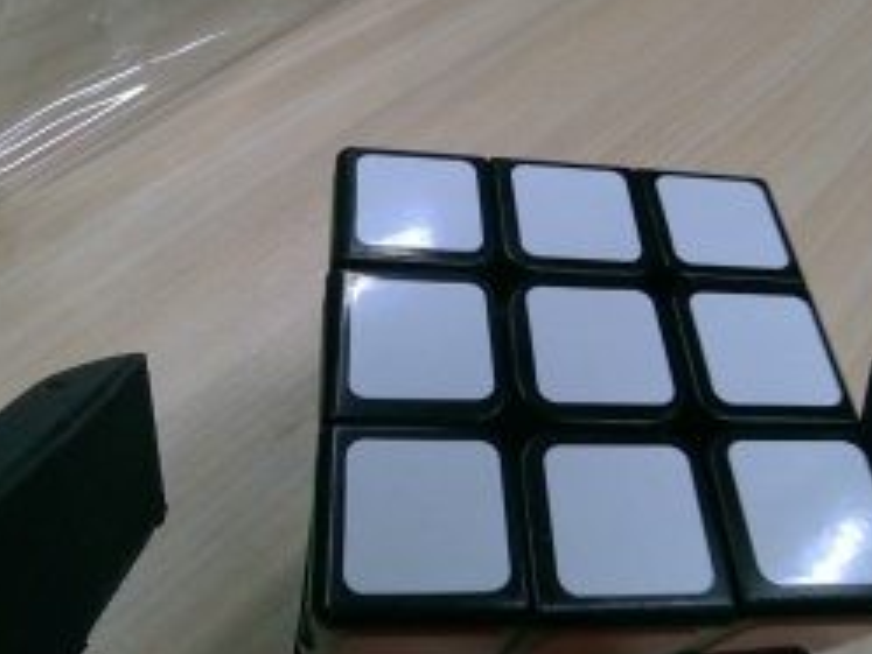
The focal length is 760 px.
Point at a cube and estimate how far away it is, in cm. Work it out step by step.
Location: (600, 529)
Edge pixels: (322, 422), (870, 465)
Span in pixels = sqrt((870 - 322)^2 + (465 - 422)^2) = 550 px
Real span ≈ 5.3 cm
Depth = focal length * real span / span in pixels = 760 * 5.3 / 550 = 7.3 cm
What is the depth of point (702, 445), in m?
0.07
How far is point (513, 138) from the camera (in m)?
0.18
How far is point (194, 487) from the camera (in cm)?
12.6
